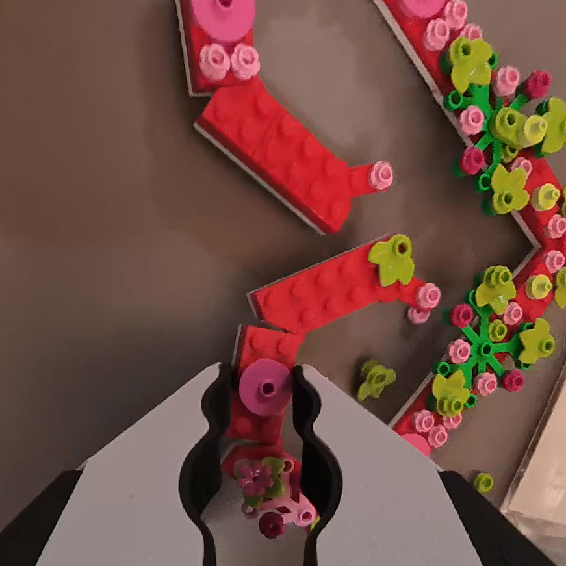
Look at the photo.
From where the picture was taken, pixel <465, 390> is about 18.0cm away.
As far as I can tell, the magenta round disc at <264, 388> is 14.4cm from the camera.
From the lens, the lime leaf at <375, 378> is about 17.8cm away.
Of pixel <119, 427> and pixel <356, 162>, the camera is farther from pixel <356, 162>.
The range from the camera to pixel <117, 330> is 15.5cm.
As far as I can tell, pixel <242, 478> is 14.1cm from the camera.
The distance from the camera to pixel <127, 152> comes out to 15.6cm.
